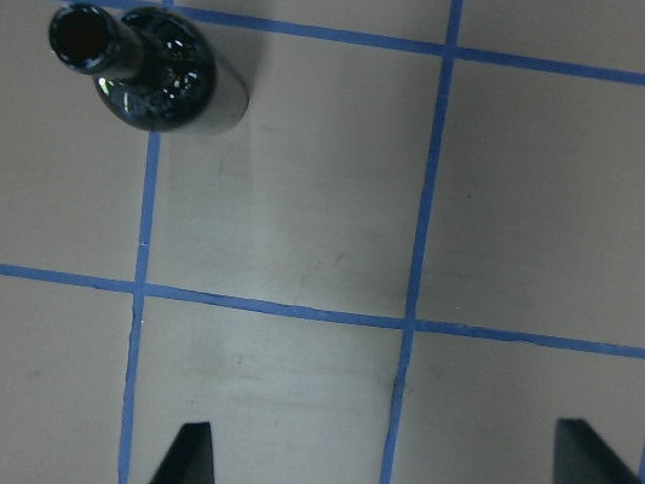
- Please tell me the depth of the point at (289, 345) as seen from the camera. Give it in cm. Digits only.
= 50.8
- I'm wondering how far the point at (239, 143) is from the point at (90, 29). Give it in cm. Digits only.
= 25.2
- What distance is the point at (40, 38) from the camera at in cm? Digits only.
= 47.1
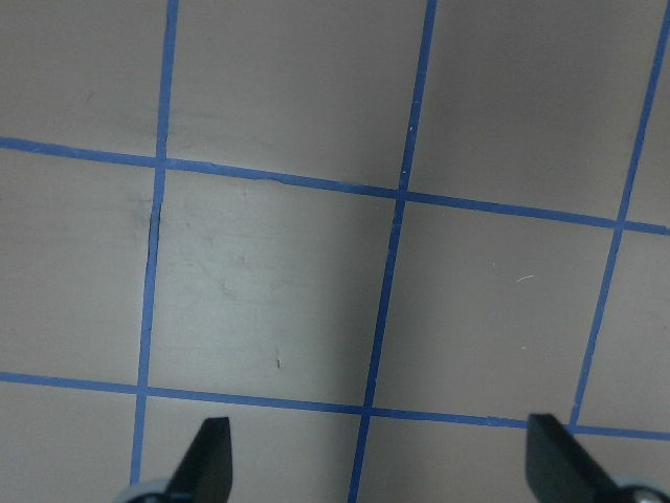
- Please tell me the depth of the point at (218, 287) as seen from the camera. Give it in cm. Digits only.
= 49.8
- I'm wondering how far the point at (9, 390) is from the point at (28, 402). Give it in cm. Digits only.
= 2.3
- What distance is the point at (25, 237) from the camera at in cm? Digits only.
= 47.3
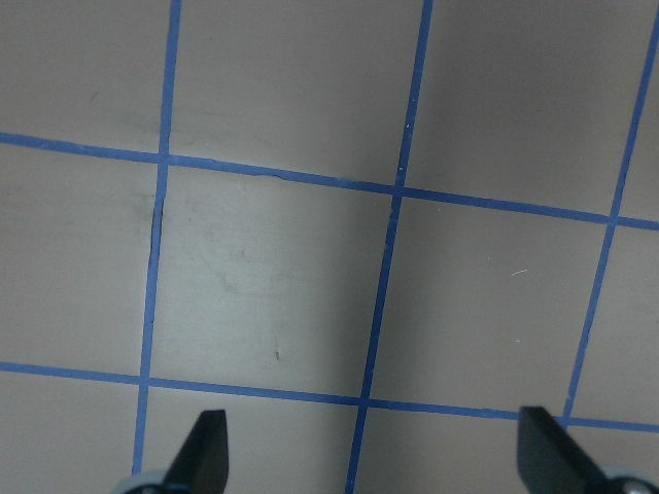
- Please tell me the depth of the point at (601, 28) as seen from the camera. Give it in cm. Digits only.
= 48.6
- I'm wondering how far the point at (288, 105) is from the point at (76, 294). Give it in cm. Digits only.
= 29.3
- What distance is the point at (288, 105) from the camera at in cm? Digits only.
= 47.7
